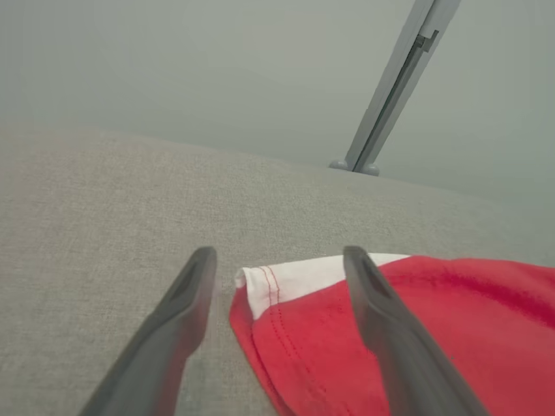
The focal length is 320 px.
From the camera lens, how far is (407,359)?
0.065m

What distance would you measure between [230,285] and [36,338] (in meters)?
0.093

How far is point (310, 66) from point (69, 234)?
485 millimetres

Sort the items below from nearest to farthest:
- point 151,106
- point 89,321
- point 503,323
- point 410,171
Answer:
point 89,321 < point 503,323 < point 151,106 < point 410,171

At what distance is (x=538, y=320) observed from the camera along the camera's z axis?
0.641 feet

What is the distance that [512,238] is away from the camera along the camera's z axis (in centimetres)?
32.2

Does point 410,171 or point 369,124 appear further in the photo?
point 410,171

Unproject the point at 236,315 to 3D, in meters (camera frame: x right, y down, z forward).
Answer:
(-0.021, 0.056, 0.166)

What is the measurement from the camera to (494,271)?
20.2cm

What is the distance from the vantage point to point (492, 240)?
31.0cm

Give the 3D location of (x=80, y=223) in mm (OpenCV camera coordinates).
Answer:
(-121, 10, 198)

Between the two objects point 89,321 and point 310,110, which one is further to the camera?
point 310,110

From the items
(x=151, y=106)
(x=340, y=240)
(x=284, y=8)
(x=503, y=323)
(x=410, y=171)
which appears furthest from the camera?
(x=410, y=171)

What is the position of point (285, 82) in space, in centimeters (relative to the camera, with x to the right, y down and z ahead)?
(1.4, -22.3, 57.2)

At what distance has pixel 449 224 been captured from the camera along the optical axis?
0.312m

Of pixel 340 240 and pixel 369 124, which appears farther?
pixel 369 124

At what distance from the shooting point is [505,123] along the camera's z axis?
65.5cm

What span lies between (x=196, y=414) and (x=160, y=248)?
0.316ft

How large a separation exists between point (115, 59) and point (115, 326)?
0.518m

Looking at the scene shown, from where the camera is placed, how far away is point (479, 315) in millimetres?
186

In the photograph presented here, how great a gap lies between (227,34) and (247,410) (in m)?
0.529

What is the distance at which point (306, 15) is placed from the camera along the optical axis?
0.505 meters

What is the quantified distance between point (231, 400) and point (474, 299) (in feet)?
0.515
